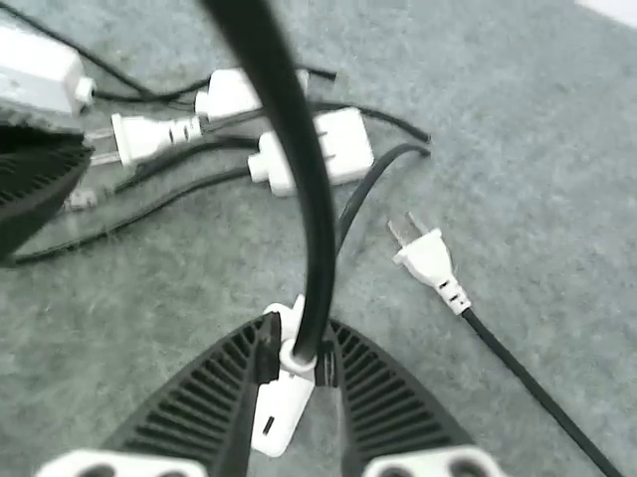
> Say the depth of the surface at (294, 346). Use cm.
12.1 cm
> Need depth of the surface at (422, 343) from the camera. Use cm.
20.1 cm
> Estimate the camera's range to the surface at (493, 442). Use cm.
18.9 cm
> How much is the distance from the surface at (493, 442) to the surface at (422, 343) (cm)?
4.8 cm
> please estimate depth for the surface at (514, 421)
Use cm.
19.4 cm
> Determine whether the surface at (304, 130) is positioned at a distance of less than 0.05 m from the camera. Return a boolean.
False
